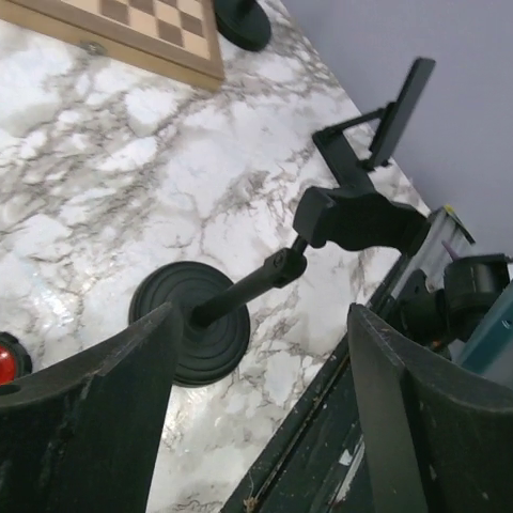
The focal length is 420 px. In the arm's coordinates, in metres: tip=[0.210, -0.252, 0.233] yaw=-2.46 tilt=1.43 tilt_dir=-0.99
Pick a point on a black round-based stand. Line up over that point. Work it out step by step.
Black round-based stand: pixel (213, 350)
Where the gripper would land: (94, 409)
Gap right in the image ~ 0.085 m
Gap up in the image ~ 0.057 m
Image right, in the arm's axes = (cos(yaw), sin(yaw)) = (cos(-2.46), sin(-2.46)) = (-0.777, -0.630)
Image up, in the arm's axes = (-sin(yaw), cos(yaw)) = (0.630, -0.777)
Move = gap right * image right + gap up * image up = 0.085 * (-0.777, -0.630) + 0.057 * (0.630, -0.777) = (-0.030, -0.098) m
Goal = tip + move = (0.210, -0.252) + (-0.030, -0.098) = (0.180, -0.350) m
Distance to move = sqrt((-0.030)**2 + (-0.098)**2) = 0.102 m
Lined up before moving (within 0.02 m)? 0.102 >= 0.02, so no
